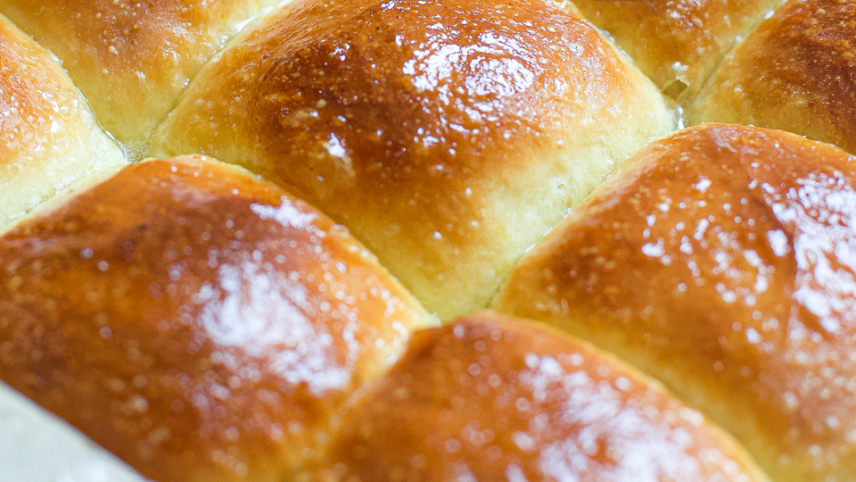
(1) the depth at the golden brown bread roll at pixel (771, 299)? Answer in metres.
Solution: Close to 0.266m.
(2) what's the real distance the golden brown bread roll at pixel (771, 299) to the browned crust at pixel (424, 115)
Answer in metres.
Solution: About 0.058m.
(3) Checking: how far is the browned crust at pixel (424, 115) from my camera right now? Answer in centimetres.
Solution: Estimated at 29.1cm.
